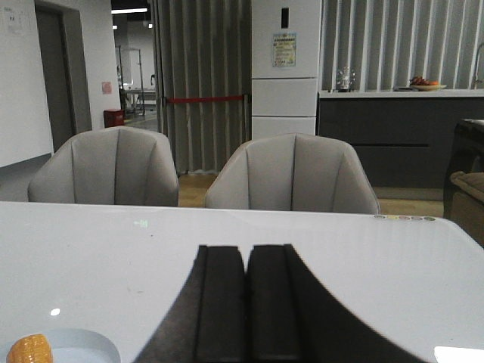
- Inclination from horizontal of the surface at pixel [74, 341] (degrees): 57
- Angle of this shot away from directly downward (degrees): 74
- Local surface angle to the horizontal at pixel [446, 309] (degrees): 0
